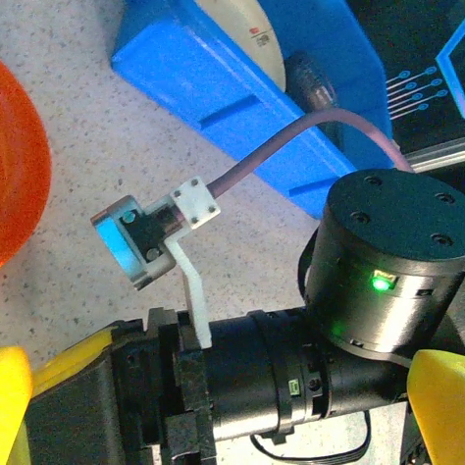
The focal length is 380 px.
tool-frame move to the cream plate at (238,24) - Right 0.7 in, up 3.3 in, forward 15.1 in
sideways move to the plastic bin at (193,82) - Left 0.8 in
Image-frame vertical shift to point the gripper at the plastic bin at (193,82) - Up
distance from camera to the plastic bin at (193,82) - 11.5 in
